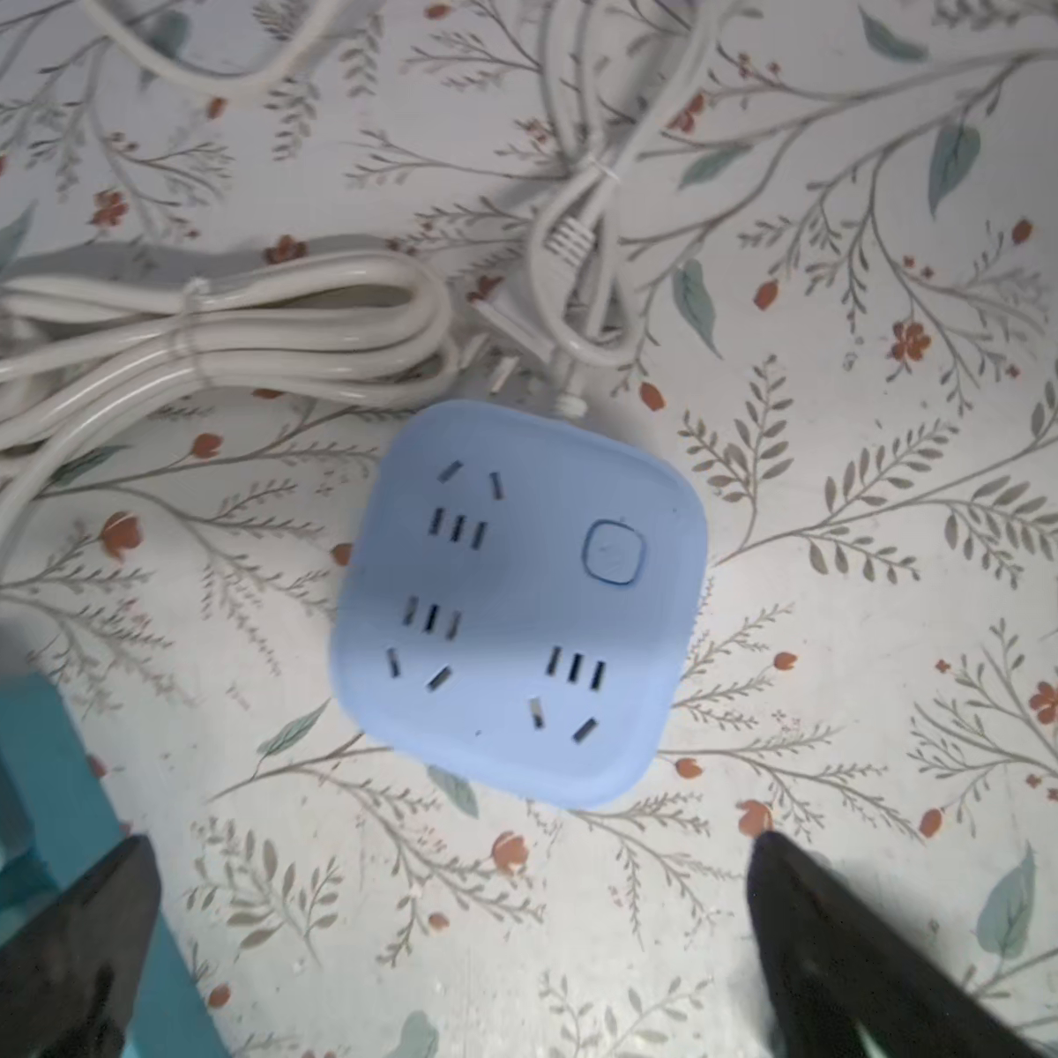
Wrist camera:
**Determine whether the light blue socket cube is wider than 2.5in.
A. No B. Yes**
B. Yes

